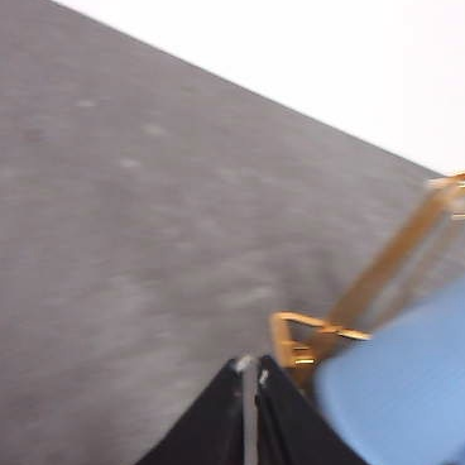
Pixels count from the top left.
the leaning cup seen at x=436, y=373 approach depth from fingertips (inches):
5.3
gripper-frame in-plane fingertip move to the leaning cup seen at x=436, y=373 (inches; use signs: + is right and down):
[3.5, 3.5]
